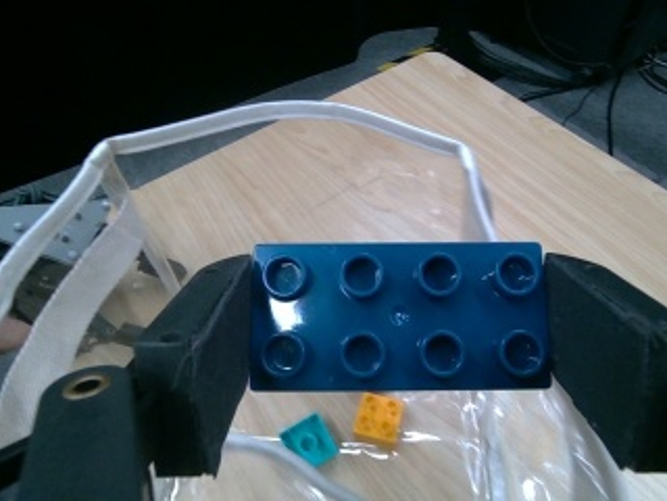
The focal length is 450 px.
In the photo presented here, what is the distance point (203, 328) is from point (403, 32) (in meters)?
1.897

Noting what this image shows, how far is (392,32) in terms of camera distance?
1742 millimetres

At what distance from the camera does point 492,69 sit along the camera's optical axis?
1655 millimetres

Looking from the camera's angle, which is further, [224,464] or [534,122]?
[534,122]

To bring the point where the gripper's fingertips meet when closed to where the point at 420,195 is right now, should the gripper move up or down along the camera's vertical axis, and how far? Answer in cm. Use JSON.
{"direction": "up", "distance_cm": 6.6}

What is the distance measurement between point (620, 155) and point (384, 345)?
159.4 centimetres

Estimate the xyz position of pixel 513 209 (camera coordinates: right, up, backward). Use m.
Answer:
(0.186, 0.042, -0.457)

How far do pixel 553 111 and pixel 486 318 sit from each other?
1.674 meters

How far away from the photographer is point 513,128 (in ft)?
1.745

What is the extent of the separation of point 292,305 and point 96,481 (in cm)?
5.3

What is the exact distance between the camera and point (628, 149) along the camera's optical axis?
138.4 centimetres

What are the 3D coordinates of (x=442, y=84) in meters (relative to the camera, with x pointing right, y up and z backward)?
(0.146, 0.220, -0.594)

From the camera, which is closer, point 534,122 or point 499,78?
point 534,122

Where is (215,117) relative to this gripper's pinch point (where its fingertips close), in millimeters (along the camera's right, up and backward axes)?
(-82, 82, -152)

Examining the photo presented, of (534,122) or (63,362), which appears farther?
(534,122)

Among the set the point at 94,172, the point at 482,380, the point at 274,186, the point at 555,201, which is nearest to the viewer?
the point at 482,380

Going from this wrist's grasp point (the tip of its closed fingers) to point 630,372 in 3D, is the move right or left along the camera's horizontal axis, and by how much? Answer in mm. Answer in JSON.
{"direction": "right", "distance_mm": 30}

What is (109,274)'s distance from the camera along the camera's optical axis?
0.262m

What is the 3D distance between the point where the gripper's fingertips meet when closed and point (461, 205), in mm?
379

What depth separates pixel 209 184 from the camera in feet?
1.699

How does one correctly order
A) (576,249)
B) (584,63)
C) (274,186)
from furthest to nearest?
(584,63)
(274,186)
(576,249)

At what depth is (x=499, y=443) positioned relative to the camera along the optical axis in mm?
327

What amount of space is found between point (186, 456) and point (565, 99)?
179.7 centimetres

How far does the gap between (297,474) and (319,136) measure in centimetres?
37.3

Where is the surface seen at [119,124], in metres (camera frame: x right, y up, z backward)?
(-0.611, 0.362, -1.329)

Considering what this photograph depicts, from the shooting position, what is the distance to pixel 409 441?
1.098ft

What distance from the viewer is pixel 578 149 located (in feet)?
1.645
